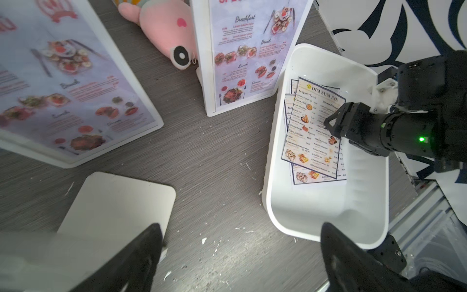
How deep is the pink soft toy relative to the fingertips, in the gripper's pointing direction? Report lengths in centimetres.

27.3 centimeters

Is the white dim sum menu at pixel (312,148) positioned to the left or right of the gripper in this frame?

right

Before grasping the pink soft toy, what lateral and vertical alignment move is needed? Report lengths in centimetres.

left: 12.7 centimeters; up: 13.7 centimeters

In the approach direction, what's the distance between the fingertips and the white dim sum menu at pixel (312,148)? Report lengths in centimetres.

27.1 centimeters

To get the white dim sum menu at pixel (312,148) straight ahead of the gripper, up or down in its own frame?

down

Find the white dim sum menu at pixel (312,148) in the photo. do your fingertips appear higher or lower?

lower

